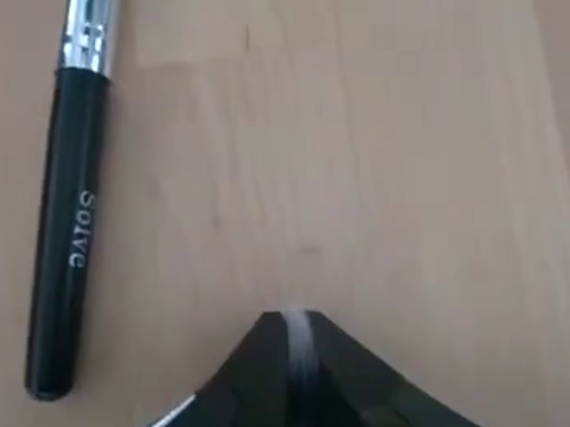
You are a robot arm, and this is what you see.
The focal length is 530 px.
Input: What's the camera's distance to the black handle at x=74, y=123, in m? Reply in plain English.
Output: The black handle at x=74, y=123 sits 0.107 metres from the camera.
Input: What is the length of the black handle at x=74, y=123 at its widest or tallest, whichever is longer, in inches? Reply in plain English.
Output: The real-world length of the black handle at x=74, y=123 comes to approximately 2.7 inches.
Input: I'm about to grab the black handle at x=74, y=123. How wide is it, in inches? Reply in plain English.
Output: A grasp on the black handle at x=74, y=123 requires a jaw opening of about 0.4 inches.
